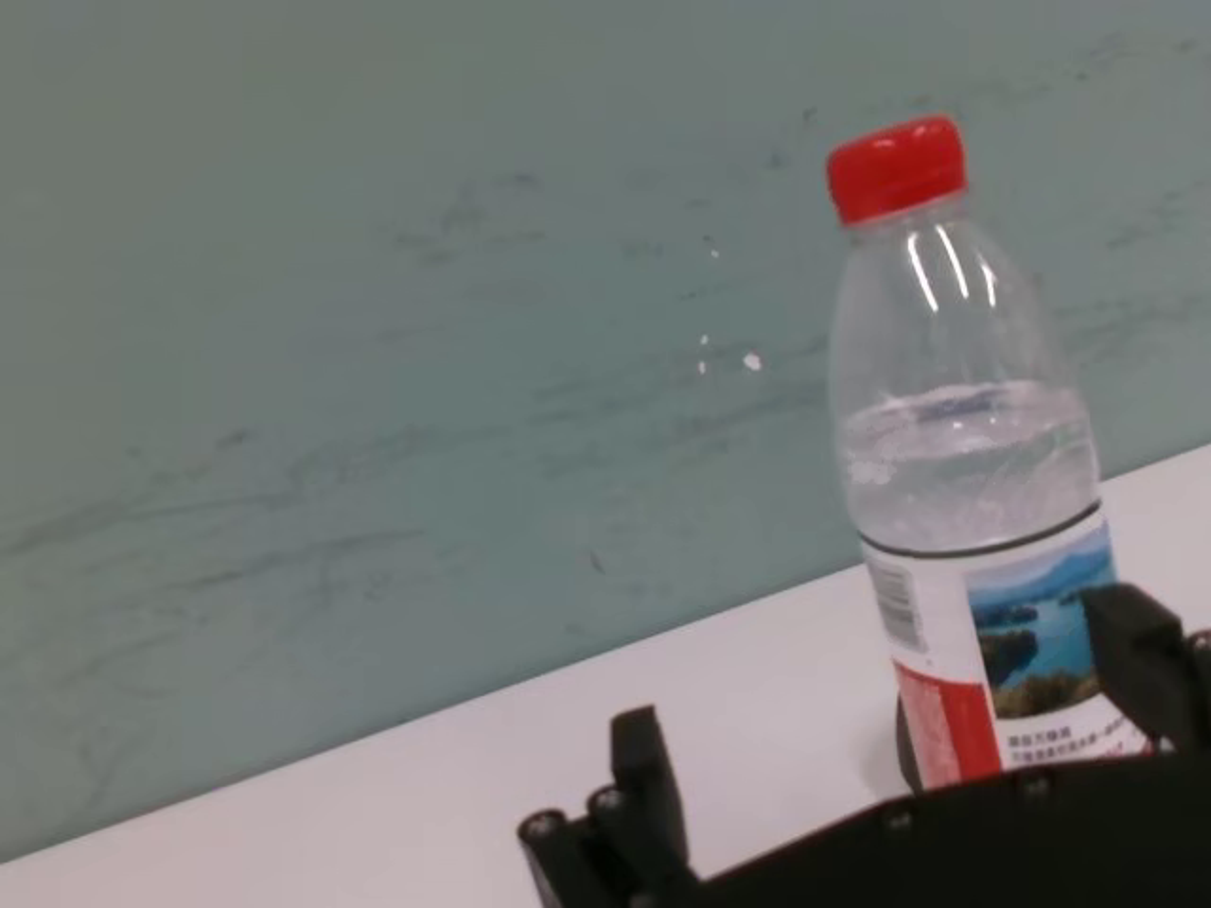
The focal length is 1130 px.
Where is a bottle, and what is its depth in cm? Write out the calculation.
Location: (965, 464)
Edge pixels: (841, 473), (1089, 423)
Apparent size = √((1089 - 841)² + (473 - 423)²) = 253 px
Physical size ≈ 6.2 cm
Depth = focal length · physical size / apparent size = 1130 · 6.2 / 253 = 27.7 cm
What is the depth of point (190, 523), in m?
0.536
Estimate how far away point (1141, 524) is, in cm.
57.0
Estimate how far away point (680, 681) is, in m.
0.538
